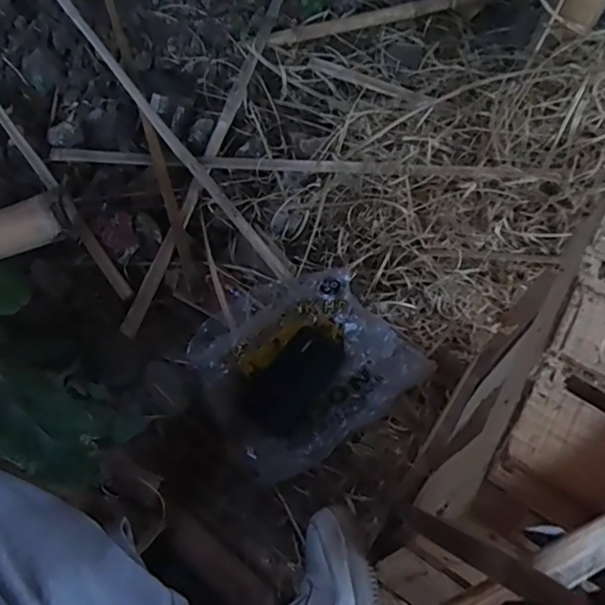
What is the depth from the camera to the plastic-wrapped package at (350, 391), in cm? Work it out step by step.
Edges: (226, 452), (392, 329)
Actual size parallel to the image plane ≈ 29.8 cm
Size in the image = √((392 - 226)² + (452 - 329)²) = 207 px
Focal length ≈ 540 px
Depth = focal length × actual size / size in the image = 540 × 29.8 / 207 = 77.7 cm
